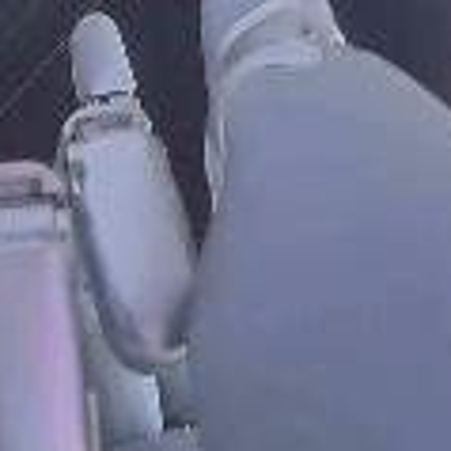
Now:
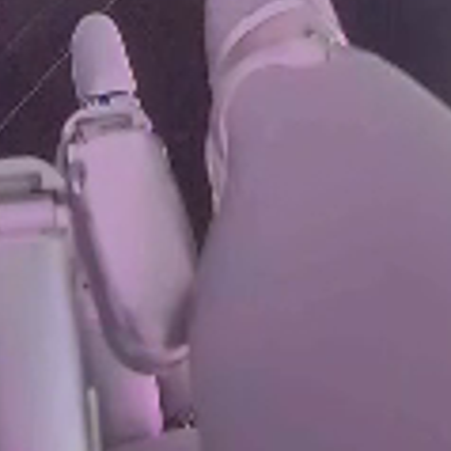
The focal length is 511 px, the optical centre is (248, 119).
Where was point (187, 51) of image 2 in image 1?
[186, 40]
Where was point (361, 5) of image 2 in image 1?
[359, 1]
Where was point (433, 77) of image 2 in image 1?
[429, 69]
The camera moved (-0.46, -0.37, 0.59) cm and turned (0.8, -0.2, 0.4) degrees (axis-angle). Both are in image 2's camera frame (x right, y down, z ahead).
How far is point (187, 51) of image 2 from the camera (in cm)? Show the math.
Match in image 1: (186, 40)
Lens distortion: too large to triangulate
Estimated depth ~ 93.0 cm
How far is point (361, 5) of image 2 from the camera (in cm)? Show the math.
Match in image 1: (359, 1)
Lens distortion: too large to triangulate
Estimated depth ~ 101.1 cm
